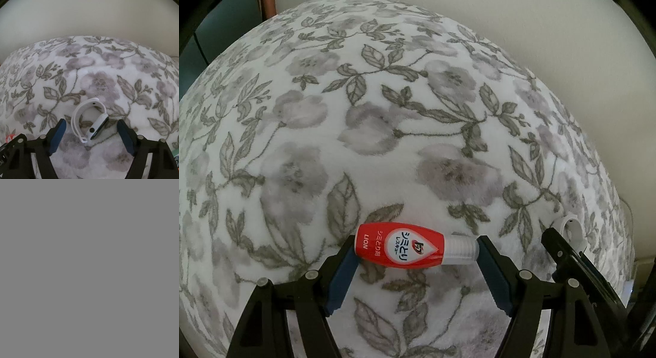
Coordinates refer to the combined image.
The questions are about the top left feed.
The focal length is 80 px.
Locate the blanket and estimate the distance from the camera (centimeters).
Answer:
(103, 82), 15.2 centimeters

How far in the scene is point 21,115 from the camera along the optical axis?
0.450 feet

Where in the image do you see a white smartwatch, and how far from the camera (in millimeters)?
[90, 121], 122 millimeters

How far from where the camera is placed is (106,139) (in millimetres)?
105

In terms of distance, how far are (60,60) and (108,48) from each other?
0.129m

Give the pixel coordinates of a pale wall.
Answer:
(89, 21)

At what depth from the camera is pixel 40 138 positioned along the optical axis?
63 millimetres

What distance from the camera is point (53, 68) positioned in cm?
19.0

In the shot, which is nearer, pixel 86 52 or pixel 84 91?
pixel 84 91

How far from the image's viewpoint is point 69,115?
0.425ft

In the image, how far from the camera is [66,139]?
111mm

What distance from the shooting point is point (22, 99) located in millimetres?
159

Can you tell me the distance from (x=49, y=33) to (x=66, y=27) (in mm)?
91

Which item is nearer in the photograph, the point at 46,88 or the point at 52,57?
the point at 46,88

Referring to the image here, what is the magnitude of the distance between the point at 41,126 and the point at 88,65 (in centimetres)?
15.3

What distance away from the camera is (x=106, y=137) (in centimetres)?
10.7

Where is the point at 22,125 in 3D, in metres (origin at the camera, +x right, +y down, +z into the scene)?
(-0.144, 0.072, 0.126)

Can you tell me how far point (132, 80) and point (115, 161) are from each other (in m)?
0.146

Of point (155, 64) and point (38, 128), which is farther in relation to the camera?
point (155, 64)

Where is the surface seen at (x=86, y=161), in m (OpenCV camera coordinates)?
(-0.005, 0.105, 0.091)
